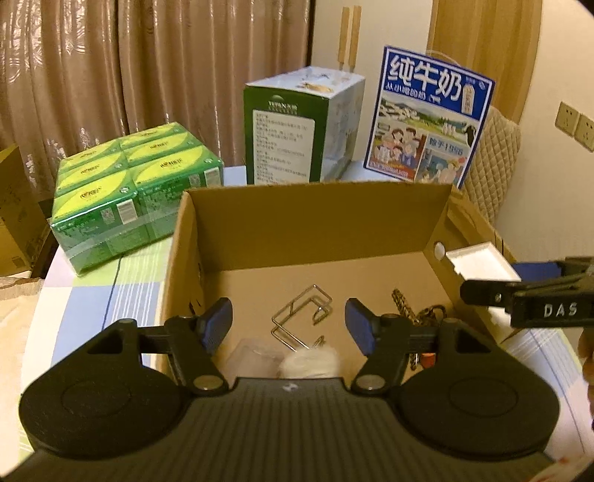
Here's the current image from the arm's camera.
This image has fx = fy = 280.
* **deeper of the spot at (146, 99) and the spot at (428, 267):** The spot at (146, 99)
* **the spot at (163, 55) camera distance:** 93.3 cm
* **distance from camera to the spot at (231, 279):** 34.5 cm
